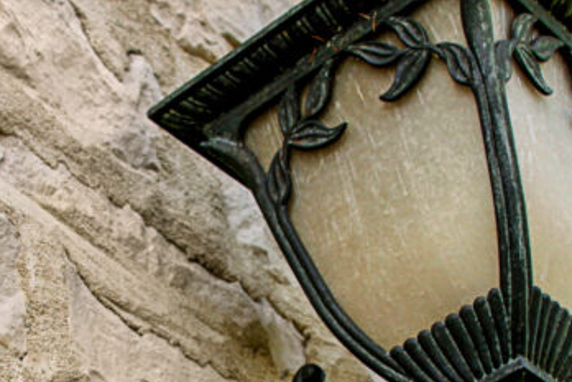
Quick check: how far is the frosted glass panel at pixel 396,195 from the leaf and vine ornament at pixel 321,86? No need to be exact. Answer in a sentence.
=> The distance from the frosted glass panel at pixel 396,195 to the leaf and vine ornament at pixel 321,86 is 0.08 m.
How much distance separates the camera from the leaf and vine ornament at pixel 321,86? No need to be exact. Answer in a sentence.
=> From the viewpoint of this photo, the leaf and vine ornament at pixel 321,86 is 1.14 m away.
